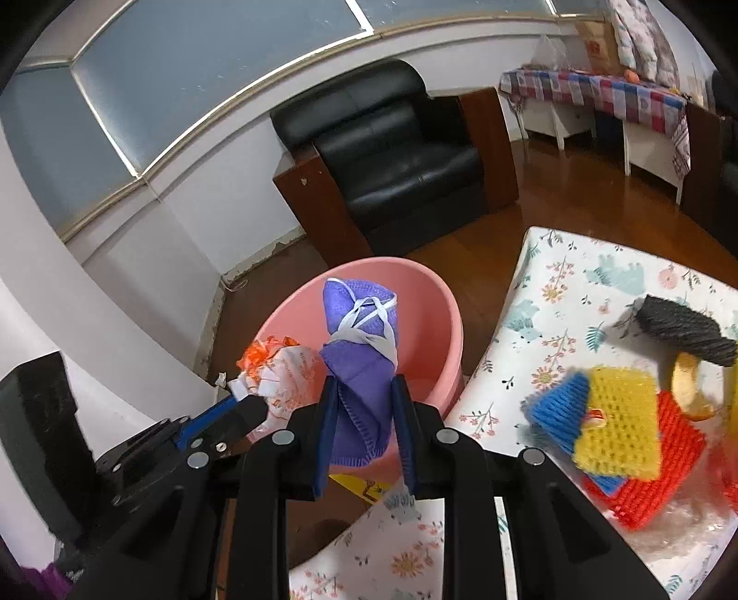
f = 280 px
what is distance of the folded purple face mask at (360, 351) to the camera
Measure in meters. 0.126
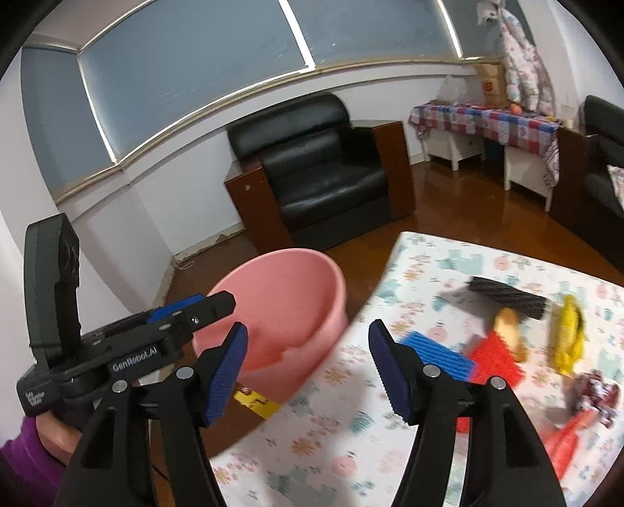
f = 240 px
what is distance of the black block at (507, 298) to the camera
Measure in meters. 0.181
